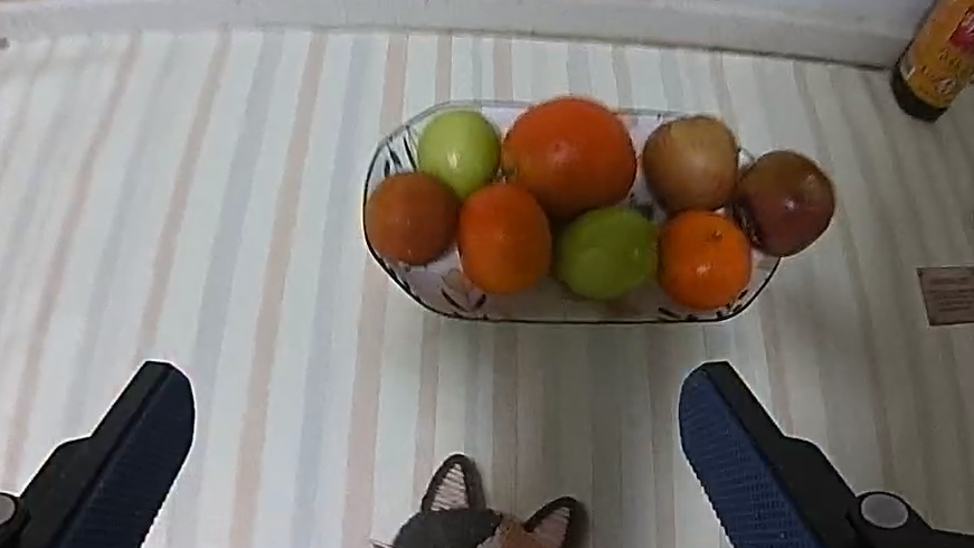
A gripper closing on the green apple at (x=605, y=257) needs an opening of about 0.06 meters.
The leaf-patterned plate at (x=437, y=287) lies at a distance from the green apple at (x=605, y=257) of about 0.10 meters.
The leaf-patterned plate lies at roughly 0.40 meters from the camera.
